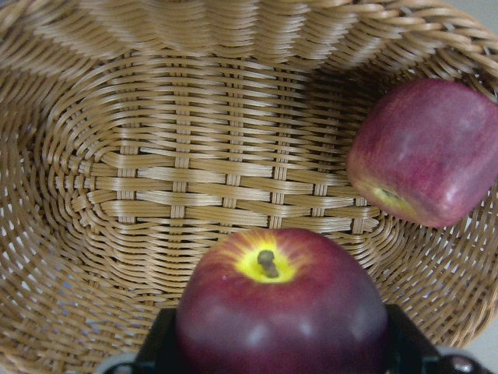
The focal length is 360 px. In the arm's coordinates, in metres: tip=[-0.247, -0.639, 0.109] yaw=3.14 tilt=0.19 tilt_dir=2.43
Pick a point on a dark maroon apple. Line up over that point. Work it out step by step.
Dark maroon apple: pixel (280, 308)
Spot straight below the gripper: (248, 240)
Offset right in the picture: about -0.006 m, ignoring height (the point only appears right of the landing spot because of the viewpoint)
Offset up in the picture: about 0.026 m, ignoring height (the point only appears below the landing spot because of the viewpoint)
Picture right, in the arm's axes = (cos(yaw), sin(yaw)) = (cos(3.14), sin(3.14)) = (-1.000, 0.002)
Picture up, in the arm's axes = (-sin(yaw), cos(yaw)) = (-0.002, -1.000)
Move = offset right * picture right + offset up * picture up = -0.006 * (-1.000, 0.002) + 0.026 * (-0.002, -1.000) = (0.006, -0.026) m
Goal = tip + move = (-0.247, -0.639) + (0.006, -0.026) = (-0.241, -0.665) m
Distance to move = sqrt(0.006^2 + (-0.026)^2) = 0.027 m
Lined up to begin with (within 0.02 m)? 0.027 >= 0.02, so no
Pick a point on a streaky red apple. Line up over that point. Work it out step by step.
Streaky red apple: pixel (427, 152)
Spot straight below the gripper: (248, 240)
Offset right in the picture: about 0.084 m
Offset up in the picture: about 0.067 m
Picture right, in the arm's axes = (cos(yaw), sin(yaw)) = (cos(3.14), sin(3.14)) = (-1.000, 0.002)
Picture up, in the arm's axes = (-sin(yaw), cos(yaw)) = (-0.002, -1.000)
Move = offset right * picture right + offset up * picture up = 0.084 * (-1.000, 0.002) + 0.067 * (-0.002, -1.000) = (-0.084, -0.067) m
Goal = tip + move = (-0.247, -0.639) + (-0.084, -0.067) = (-0.331, -0.706) m
Distance to move = sqrt((-0.084)^2 + (-0.067)^2) = 0.107 m
Lined up to begin with (within 0.02 m)? 0.107 >= 0.02, so no
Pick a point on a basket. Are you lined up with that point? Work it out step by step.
Basket: pixel (156, 179)
Spot straight below the gripper: (248, 240)
Offset right in the picture: about -0.059 m
Offset up in the picture: about 0.048 m
Picture right, in the arm's axes = (cos(yaw), sin(yaw)) = (cos(3.14), sin(3.14)) = (-1.000, 0.002)
Picture up, in the arm's axes = (-sin(yaw), cos(yaw)) = (-0.002, -1.000)
Move = offset right * picture right + offset up * picture up = -0.059 * (-1.000, 0.002) + 0.048 * (-0.002, -1.000) = (0.059, -0.048) m
Goal = tip + move = (-0.247, -0.639) + (0.059, -0.048) = (-0.188, -0.687) m
Distance to move = sqrt(0.059^2 + (-0.048)^2) = 0.076 m
Lined up (within 0.02 m)? 0.076 >= 0.02, so no
